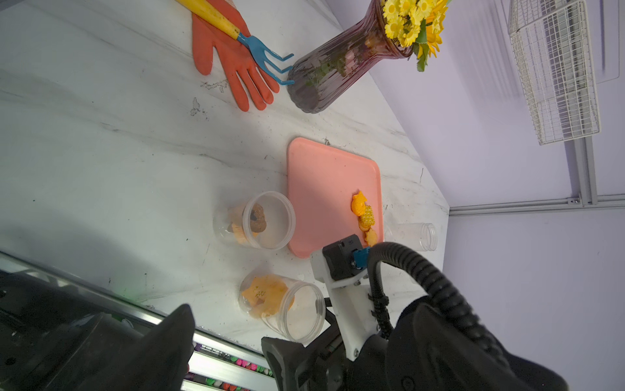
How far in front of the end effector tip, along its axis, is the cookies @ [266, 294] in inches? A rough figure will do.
roughly 6 inches
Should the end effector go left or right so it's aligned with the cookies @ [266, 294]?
left
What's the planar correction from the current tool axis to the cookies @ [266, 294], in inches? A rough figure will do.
2 inches left / 6 inches down
